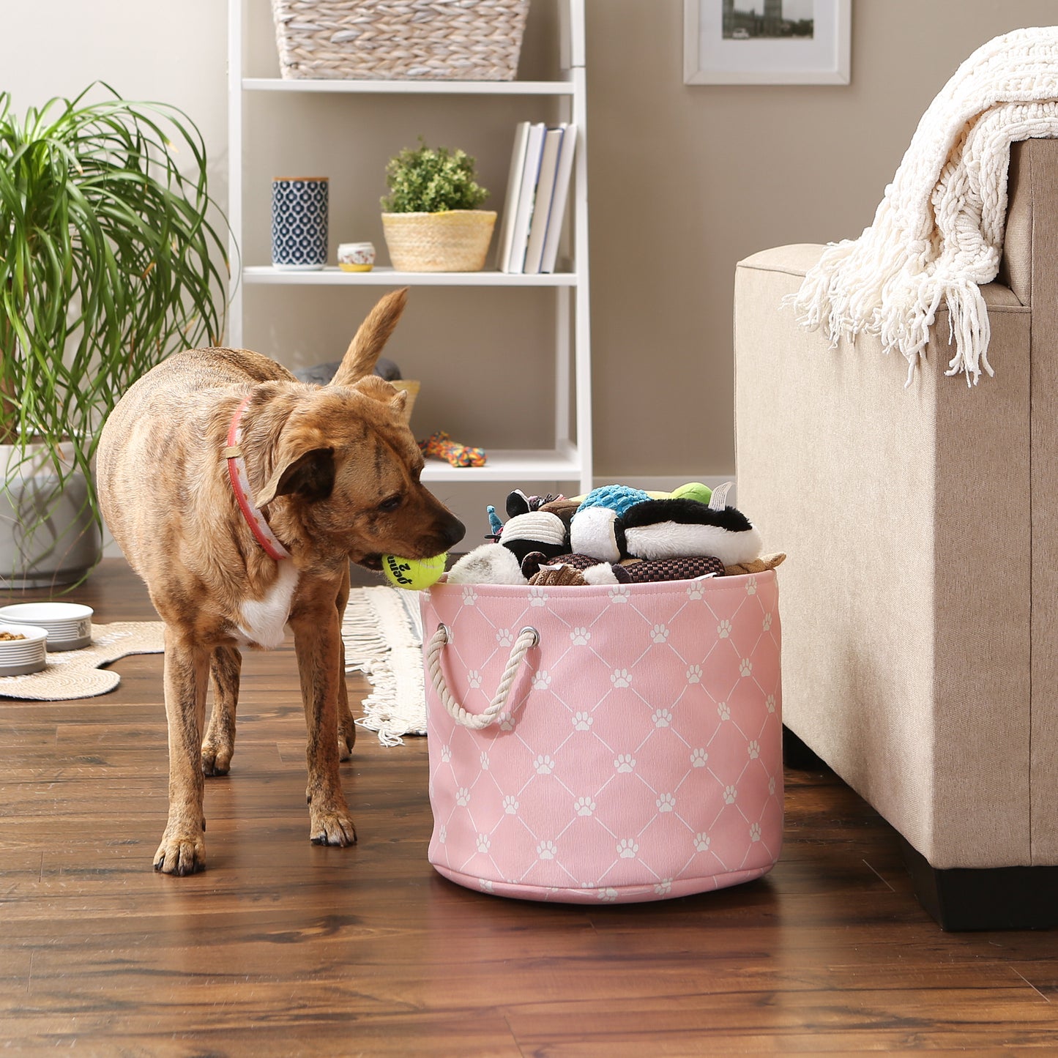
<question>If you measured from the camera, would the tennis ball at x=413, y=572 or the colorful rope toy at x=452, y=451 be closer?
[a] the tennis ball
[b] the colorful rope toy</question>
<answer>a</answer>
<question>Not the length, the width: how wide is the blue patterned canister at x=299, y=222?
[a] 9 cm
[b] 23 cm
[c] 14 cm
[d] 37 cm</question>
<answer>a</answer>
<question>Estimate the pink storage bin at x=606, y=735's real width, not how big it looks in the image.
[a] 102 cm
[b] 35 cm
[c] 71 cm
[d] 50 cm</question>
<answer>b</answer>
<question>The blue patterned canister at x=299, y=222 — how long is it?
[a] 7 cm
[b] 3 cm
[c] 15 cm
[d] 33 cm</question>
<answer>c</answer>
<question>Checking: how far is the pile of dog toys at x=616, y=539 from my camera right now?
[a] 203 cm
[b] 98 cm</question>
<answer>a</answer>
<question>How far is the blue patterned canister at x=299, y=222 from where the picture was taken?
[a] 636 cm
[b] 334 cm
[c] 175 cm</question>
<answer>b</answer>
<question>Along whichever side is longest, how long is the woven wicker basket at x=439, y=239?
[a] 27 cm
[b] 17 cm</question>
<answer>b</answer>
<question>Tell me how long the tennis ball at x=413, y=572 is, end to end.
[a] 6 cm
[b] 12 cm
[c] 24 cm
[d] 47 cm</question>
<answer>a</answer>
